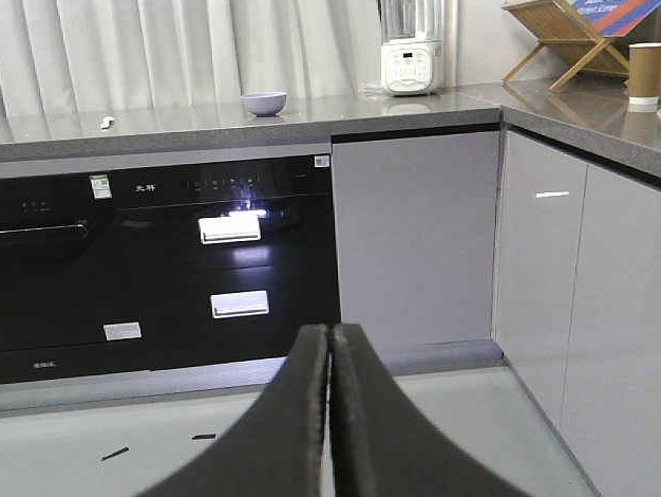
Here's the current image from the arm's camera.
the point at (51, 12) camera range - 1.78 m
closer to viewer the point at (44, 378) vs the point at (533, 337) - the point at (533, 337)
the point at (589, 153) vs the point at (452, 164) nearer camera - the point at (589, 153)
